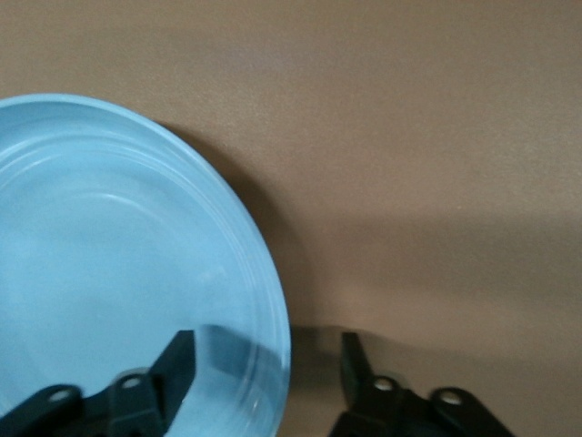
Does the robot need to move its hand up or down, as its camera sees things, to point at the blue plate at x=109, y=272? Up.
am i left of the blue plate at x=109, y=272 No.
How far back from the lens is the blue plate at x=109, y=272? 16.2 cm.
